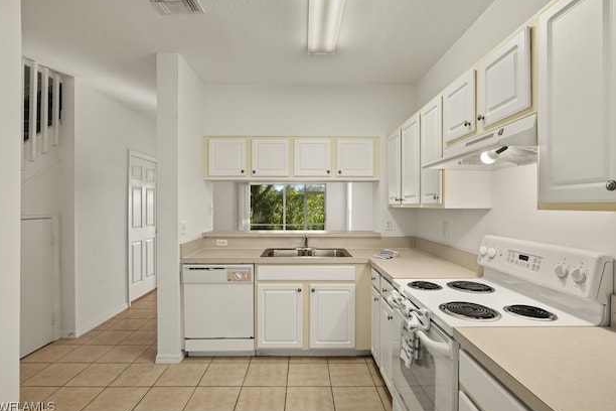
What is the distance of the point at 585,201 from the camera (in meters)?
1.04

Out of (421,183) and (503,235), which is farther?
(421,183)

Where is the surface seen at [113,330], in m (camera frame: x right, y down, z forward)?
(-2.08, 1.34, 3.55)

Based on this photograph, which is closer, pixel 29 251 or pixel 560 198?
pixel 560 198

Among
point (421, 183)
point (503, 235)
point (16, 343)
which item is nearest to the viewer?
point (16, 343)

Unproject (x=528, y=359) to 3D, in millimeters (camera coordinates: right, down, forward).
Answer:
(683, 474, 1027)

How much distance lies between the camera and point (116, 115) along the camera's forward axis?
13.3 ft

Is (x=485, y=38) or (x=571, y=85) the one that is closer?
(x=571, y=85)

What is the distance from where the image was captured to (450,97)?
203 centimetres

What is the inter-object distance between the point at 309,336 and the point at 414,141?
187 cm

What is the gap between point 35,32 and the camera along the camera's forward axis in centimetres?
250

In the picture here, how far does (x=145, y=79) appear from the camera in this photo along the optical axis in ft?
11.1

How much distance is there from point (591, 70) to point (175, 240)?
282 cm

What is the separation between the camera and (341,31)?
2.45 meters

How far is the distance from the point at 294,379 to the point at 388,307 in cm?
96

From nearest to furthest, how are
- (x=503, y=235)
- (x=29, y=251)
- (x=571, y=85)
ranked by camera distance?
(x=571, y=85) < (x=503, y=235) < (x=29, y=251)

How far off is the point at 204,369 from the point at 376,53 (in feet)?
9.84

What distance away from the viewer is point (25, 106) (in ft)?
10.3

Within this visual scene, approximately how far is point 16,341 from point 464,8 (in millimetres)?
3048

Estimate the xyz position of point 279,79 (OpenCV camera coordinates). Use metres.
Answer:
(-0.29, -1.28, 3.35)

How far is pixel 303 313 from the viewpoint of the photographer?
2909 millimetres

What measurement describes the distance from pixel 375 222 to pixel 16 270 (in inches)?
116

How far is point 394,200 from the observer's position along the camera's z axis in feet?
10.4
